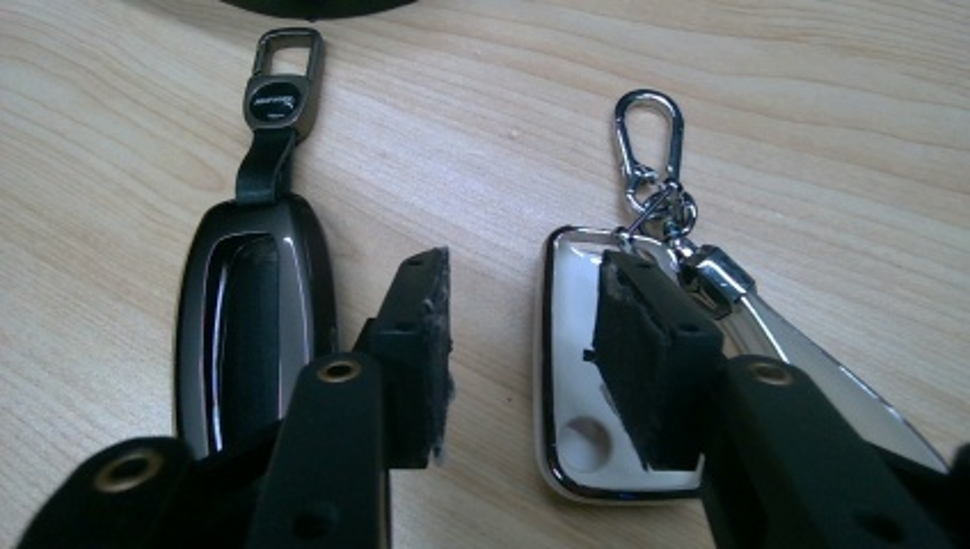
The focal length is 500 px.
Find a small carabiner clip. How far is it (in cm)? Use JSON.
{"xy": [641, 177], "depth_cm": 14.5}
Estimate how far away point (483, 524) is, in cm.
12.0
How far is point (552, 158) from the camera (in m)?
0.153
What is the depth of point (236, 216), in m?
0.132
